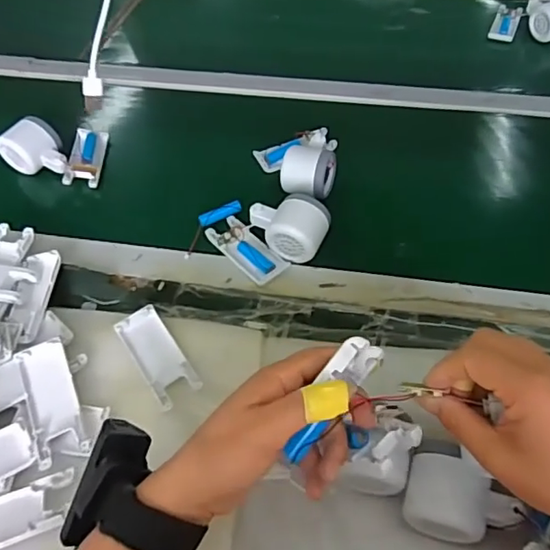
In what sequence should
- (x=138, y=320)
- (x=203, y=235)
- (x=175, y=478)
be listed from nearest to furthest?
(x=175, y=478) → (x=138, y=320) → (x=203, y=235)

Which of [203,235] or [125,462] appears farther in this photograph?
[203,235]

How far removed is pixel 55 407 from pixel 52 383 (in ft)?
0.07

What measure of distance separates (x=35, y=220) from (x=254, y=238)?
0.33m

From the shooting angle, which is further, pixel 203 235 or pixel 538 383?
pixel 203 235

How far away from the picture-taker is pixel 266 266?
1.839 ft

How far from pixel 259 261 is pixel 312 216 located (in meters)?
0.07

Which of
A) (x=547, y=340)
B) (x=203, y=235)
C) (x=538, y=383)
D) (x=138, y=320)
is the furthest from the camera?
(x=203, y=235)

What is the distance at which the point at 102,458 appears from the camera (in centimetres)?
35.3

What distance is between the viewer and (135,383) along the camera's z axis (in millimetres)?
492

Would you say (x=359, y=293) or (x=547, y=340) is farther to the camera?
(x=359, y=293)

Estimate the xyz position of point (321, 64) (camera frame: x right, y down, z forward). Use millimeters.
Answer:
(88, -396, 959)

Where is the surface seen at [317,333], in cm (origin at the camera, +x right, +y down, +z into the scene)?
(4.3, 5.6, 52.3)

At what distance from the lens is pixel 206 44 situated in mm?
1020

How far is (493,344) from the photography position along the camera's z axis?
30.9 centimetres

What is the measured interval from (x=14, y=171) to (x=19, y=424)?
37.6 centimetres

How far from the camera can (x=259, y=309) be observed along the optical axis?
1.760ft

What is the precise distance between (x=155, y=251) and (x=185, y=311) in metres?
0.10

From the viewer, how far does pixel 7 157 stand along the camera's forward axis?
685mm

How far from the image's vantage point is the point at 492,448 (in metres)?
0.30

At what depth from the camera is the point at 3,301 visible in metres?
0.56

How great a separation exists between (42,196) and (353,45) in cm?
57.6

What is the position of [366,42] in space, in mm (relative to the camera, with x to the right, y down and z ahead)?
(164, -418, 903)
